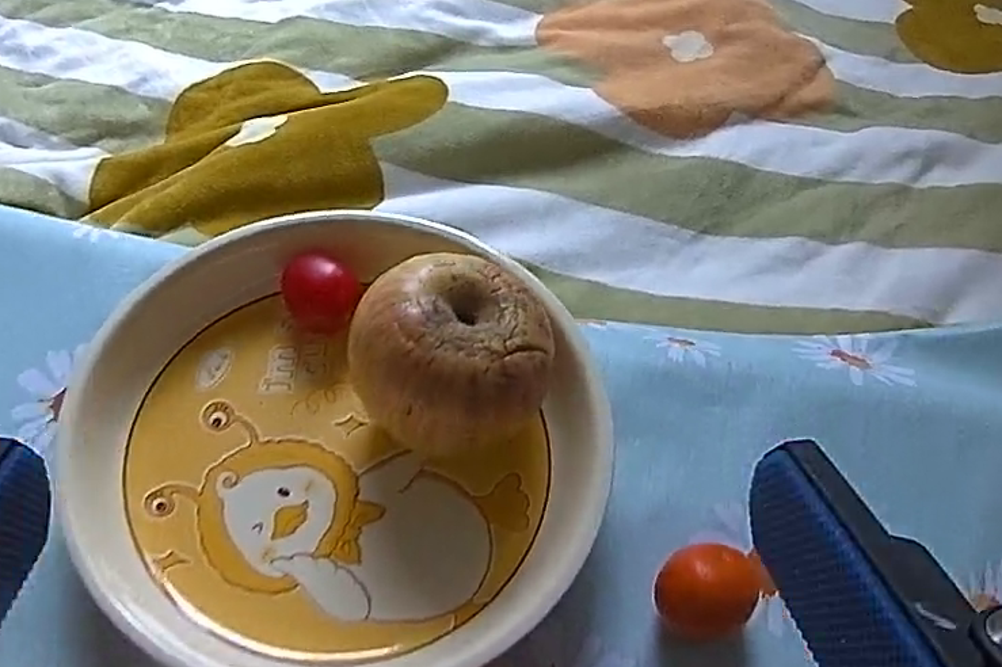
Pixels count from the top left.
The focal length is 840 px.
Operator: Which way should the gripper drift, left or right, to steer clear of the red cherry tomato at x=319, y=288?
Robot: Right
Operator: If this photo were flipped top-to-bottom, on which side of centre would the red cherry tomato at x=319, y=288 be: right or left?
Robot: Left
